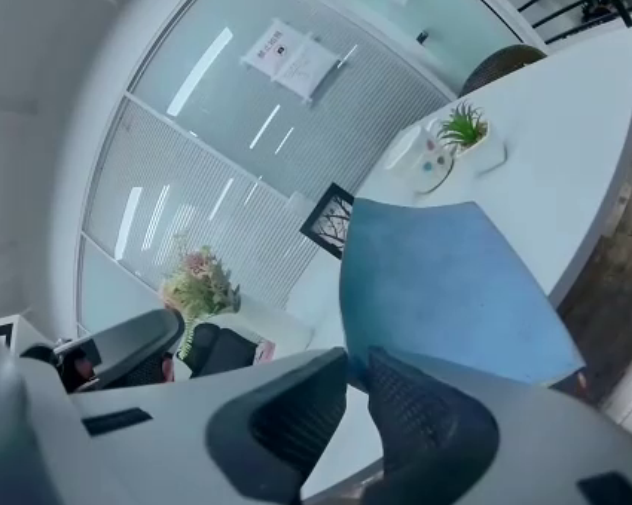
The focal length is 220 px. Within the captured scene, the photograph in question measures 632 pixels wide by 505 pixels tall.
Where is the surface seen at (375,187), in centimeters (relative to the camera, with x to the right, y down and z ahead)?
(20.3, -22.7, 74.4)

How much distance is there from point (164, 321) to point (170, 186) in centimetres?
140.6

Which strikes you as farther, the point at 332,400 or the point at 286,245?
the point at 286,245

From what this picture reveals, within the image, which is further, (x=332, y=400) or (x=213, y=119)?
(x=213, y=119)

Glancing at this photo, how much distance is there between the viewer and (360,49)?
0.966m

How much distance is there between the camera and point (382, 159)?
921 millimetres

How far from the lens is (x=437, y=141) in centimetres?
31.0

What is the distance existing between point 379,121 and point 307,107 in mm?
414

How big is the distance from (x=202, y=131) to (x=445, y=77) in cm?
214.9

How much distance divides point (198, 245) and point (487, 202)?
1.490 metres

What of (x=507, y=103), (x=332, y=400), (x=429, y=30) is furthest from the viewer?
(x=429, y=30)

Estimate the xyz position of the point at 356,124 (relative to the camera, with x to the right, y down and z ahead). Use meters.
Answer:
(0.201, -0.714, 1.117)

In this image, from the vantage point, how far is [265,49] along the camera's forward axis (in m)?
0.984

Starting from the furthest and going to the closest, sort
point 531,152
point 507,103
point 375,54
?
1. point 375,54
2. point 507,103
3. point 531,152

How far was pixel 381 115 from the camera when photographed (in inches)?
42.94

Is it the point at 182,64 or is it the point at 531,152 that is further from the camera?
the point at 182,64

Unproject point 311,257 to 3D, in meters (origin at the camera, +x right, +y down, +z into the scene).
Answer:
(-0.028, 0.032, 1.351)

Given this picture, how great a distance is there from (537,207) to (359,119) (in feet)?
3.921

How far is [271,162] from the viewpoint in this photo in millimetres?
1207

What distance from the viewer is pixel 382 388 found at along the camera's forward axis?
0.297 ft

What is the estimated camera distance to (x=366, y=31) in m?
0.919

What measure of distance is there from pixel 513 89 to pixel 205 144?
1.387m

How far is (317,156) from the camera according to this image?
1.187m
